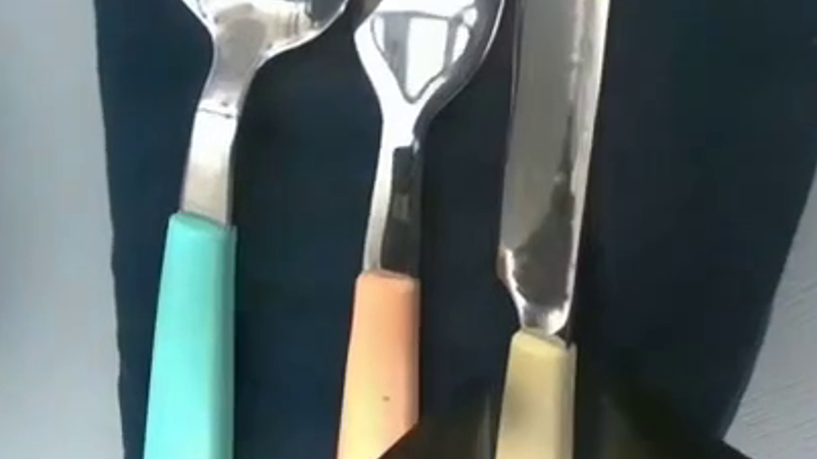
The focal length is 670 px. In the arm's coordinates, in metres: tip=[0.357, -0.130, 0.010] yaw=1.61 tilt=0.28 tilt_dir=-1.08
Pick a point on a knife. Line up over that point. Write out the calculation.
Knife: pixel (533, 356)
Where the gripper would land: (544, 403)
Error right in the picture ≈ -0.002 m
Error up in the picture ≈ 0.011 m
Picture right, in the arm's axes = (cos(yaw), sin(yaw)) = (cos(1.61), sin(1.61)) = (-0.039, 0.999)
Picture up, in the arm's axes = (-sin(yaw), cos(yaw)) = (-0.999, -0.039)
Move = error right * picture right + error up * picture up = -0.002 * (-0.039, 0.999) + 0.011 * (-0.999, -0.039) = (-0.011, -0.002) m
Goal = tip + move = (0.357, -0.130) + (-0.011, -0.002) = (0.346, -0.132) m
Distance to move = sqrt((-0.011)^2 + (-0.002)^2) = 0.011 m
Lined up before the move (within 0.02 m)? 0.011 < 0.02, so yes
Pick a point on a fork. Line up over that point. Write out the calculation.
Fork: pixel (393, 226)
Where the gripper would land: (544, 403)
Error right in the picture ≈ -0.026 m
Error up in the picture ≈ 0.028 m
Picture right, in the arm's axes = (cos(yaw), sin(yaw)) = (cos(1.61), sin(1.61)) = (-0.039, 0.999)
Picture up, in the arm's axes = (-sin(yaw), cos(yaw)) = (-0.999, -0.039)
Move = error right * picture right + error up * picture up = -0.026 * (-0.039, 0.999) + 0.028 * (-0.999, -0.039) = (-0.027, -0.027) m
Goal = tip + move = (0.357, -0.130) + (-0.027, -0.027) = (0.330, -0.157) m
Distance to move = sqrt((-0.027)^2 + (-0.027)^2) = 0.038 m
Lined up before the move (within 0.02 m)? 0.038 >= 0.02, so no
